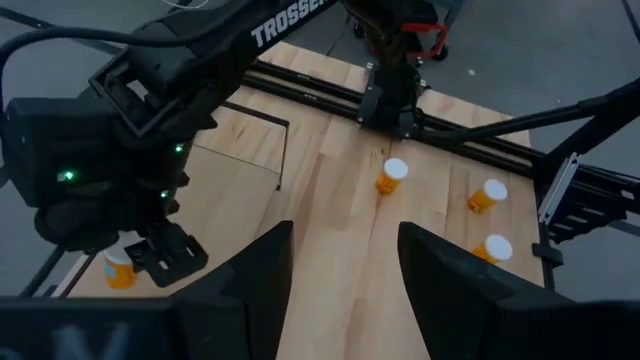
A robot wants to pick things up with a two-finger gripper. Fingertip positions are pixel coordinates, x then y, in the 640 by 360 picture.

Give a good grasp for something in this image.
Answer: [[474, 185], [499, 209]]

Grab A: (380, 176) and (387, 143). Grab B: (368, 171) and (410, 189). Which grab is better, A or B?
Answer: B

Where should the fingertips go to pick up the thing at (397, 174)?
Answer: [[376, 168], [405, 185]]

